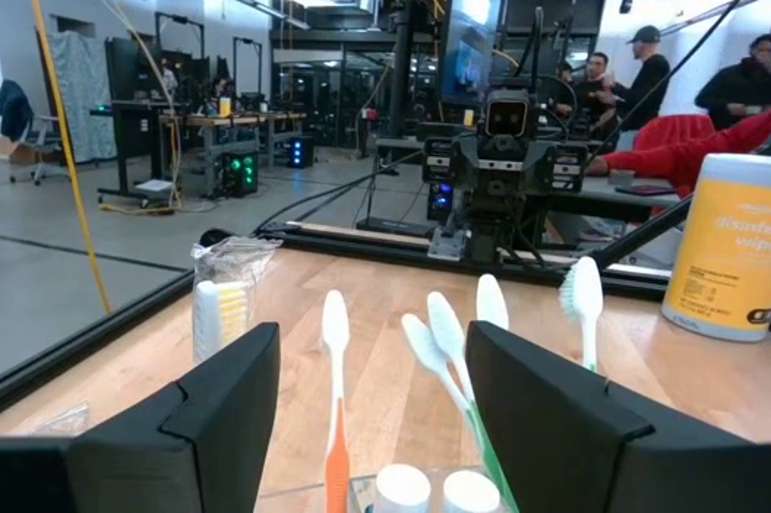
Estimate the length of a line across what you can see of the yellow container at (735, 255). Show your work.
True size ≈ 21.2 cm
Edges: (712, 337), (763, 157)
Size in the image = √((763 − 712)² + (337 − 157)²) = 187 px
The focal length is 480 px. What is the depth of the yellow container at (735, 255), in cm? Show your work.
Depth = focal length × true size / size in the image = 480 × 21.2 / 187 = 54.4 cm
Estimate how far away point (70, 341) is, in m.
0.450
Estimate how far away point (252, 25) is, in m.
5.729
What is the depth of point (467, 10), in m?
1.341
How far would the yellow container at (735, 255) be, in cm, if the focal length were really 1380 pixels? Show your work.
Depth = focal length × true size / size in the image = 1380 × 21.2 / 187 = 156.4 cm
